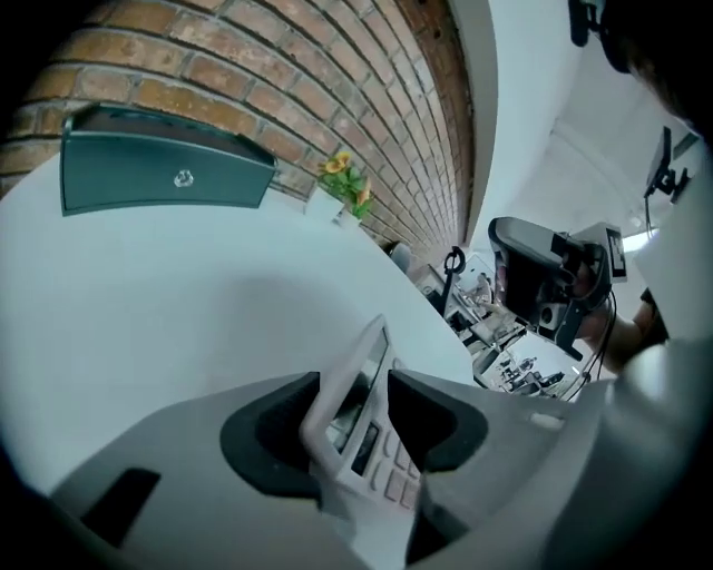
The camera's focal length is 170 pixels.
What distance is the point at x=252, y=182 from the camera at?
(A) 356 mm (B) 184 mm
(B) 184 mm
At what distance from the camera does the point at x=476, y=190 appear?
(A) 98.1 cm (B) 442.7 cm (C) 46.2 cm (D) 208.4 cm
(A) 98.1 cm
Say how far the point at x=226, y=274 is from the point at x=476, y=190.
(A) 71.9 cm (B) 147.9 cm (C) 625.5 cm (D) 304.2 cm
(B) 147.9 cm
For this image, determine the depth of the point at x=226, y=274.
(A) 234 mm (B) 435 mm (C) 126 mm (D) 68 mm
(C) 126 mm
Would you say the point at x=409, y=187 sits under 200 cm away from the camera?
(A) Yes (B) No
(A) Yes
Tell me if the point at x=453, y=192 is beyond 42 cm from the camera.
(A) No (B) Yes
(B) Yes
